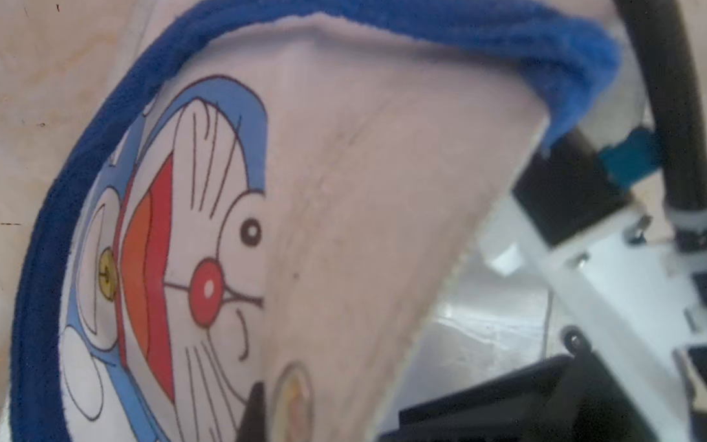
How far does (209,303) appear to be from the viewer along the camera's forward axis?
0.12 metres

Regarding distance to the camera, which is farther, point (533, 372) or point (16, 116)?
point (16, 116)

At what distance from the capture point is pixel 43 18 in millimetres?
307

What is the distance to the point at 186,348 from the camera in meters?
0.13

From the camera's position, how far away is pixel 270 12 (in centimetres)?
13.1

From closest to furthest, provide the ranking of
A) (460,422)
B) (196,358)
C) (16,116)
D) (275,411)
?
(275,411)
(196,358)
(460,422)
(16,116)

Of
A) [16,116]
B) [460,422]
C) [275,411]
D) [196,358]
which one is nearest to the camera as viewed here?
[275,411]

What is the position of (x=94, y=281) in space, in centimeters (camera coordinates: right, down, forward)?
(-10.6, 2.4, 16.7)

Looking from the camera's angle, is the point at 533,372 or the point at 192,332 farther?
the point at 533,372

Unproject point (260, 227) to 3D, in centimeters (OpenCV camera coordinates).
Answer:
(-2.5, 0.1, 11.1)

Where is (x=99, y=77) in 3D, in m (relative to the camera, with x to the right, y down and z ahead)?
(-0.208, -0.110, 0.316)

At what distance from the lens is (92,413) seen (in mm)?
163

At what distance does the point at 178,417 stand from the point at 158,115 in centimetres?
10.2

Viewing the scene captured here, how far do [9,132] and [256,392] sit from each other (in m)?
0.34

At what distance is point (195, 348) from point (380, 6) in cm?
10.1

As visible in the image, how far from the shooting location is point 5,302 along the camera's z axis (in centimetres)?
28.6

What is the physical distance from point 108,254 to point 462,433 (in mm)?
149

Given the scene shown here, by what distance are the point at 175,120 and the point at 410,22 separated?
9.7 centimetres

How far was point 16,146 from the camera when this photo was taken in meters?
0.29

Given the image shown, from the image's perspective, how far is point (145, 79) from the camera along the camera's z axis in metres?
0.17

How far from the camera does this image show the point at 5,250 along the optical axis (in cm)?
28.7

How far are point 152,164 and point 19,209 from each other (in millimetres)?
223
